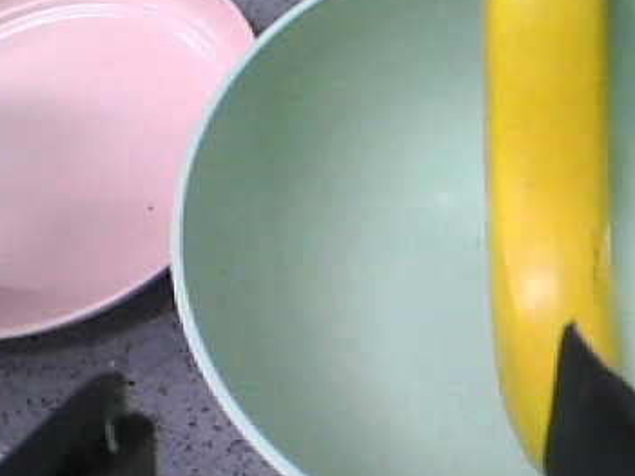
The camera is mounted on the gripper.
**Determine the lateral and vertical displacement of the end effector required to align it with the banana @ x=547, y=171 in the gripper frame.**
65 mm to the right, 23 mm down

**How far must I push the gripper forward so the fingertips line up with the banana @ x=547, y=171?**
166 mm

